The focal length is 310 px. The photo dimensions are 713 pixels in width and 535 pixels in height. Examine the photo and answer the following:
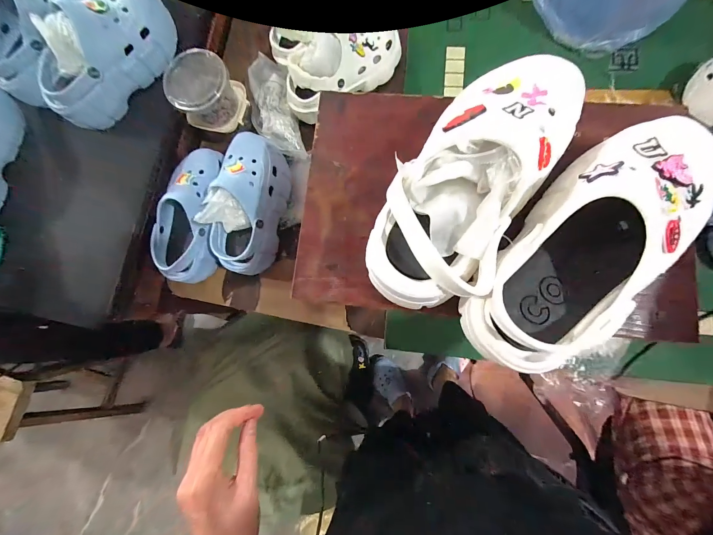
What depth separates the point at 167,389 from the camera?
128.2 cm

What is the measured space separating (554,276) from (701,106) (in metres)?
0.584

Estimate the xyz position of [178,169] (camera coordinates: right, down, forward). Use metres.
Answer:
(-0.334, -0.184, 0.576)

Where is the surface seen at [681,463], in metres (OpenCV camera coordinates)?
(0.656, 0.395, 0.617)

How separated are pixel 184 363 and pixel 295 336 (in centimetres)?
64.7

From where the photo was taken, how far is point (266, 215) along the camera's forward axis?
1.822 feet

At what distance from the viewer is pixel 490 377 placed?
1237 mm

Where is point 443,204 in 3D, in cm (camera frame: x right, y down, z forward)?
(7.0, -5.0, 24.6)

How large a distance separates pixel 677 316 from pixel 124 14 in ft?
2.781

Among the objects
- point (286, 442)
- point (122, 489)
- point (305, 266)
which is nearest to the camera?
point (305, 266)

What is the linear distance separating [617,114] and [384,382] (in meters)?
1.020

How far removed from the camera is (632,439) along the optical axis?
68.8 cm

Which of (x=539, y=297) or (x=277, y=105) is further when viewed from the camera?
(x=277, y=105)

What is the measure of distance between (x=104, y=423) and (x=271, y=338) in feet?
2.958

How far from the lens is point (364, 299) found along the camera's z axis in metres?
0.331

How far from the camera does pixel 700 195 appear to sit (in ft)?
0.760

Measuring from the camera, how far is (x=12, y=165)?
559 millimetres

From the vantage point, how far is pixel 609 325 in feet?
0.742

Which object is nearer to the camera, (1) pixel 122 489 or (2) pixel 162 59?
(2) pixel 162 59

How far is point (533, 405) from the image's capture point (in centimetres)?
117.5

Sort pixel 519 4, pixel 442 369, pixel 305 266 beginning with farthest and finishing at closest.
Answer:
pixel 442 369
pixel 519 4
pixel 305 266

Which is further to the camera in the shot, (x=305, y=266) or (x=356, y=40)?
(x=356, y=40)

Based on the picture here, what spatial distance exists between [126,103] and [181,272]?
31.6 centimetres
